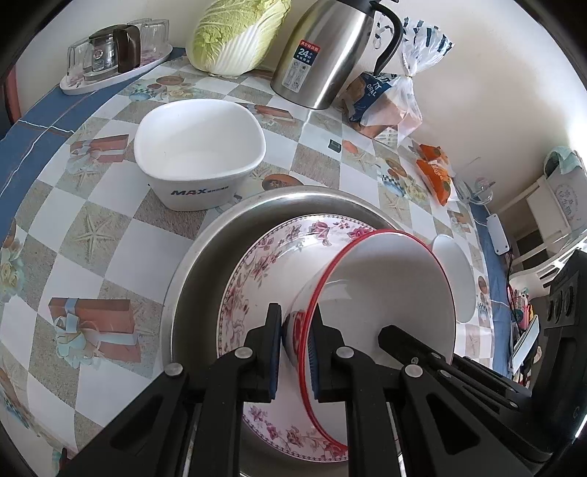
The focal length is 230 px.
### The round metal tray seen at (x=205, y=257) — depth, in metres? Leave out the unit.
0.121

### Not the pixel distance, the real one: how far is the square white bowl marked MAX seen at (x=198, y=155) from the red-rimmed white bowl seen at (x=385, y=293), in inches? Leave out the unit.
9.1

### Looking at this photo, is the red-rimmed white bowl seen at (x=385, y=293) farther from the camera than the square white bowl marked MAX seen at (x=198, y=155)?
no

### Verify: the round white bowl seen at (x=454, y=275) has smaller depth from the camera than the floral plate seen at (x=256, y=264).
no

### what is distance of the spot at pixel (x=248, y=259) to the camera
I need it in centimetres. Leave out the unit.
13.3

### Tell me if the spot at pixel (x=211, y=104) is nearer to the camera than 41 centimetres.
yes

